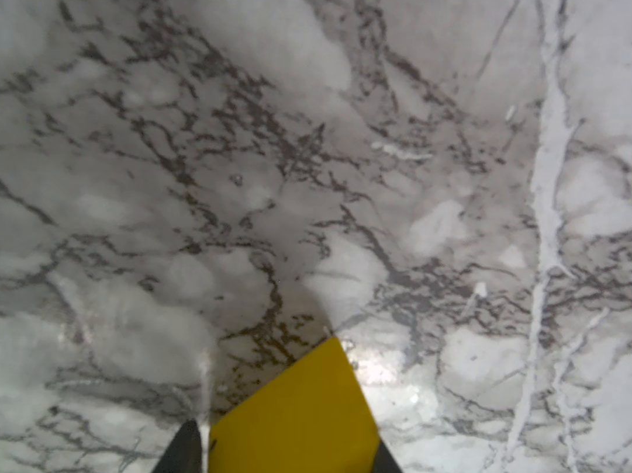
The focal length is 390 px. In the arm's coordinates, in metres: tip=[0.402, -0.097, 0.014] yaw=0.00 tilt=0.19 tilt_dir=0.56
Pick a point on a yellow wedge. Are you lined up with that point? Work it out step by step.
Yellow wedge: at (287, 468)
Where the gripper would land: (269, 448)
Offset right in the picture ≈ 0.002 m
Offset up in the picture ≈ 0.007 m (measured parallel to the ground, though from here the point appears below the landing spot)
Picture right, in the arm's axes = (cos(yaw), sin(yaw)) = (cos(0.00), sin(0.00)) = (1.000, 0.000)
Picture up, in the arm's axes = (-sin(yaw), cos(yaw)) = (0.000, 1.000)
Move = offset right × picture right + offset up × picture up = 0.002 × (1.000, 0.000) + 0.007 × (0.000, 1.000) = (0.002, 0.007) m
Goal = tip + move = (0.402, -0.097) + (0.002, 0.007) = (0.404, -0.090) m
Distance to move = √(0.002² + 0.007²) = 0.007 m
Lined up (within 0.02 m)? 0.007 < 0.02, so yes
